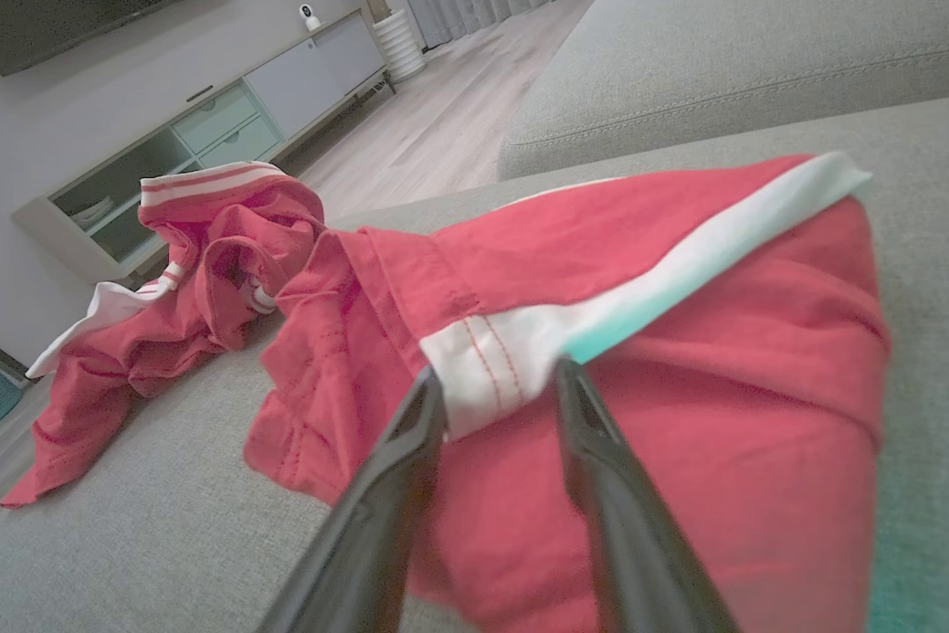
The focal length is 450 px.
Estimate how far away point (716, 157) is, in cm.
23.7
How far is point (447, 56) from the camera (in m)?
3.120
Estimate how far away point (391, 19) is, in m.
2.902
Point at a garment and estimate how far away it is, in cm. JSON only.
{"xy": [237, 216], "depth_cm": 30.2}
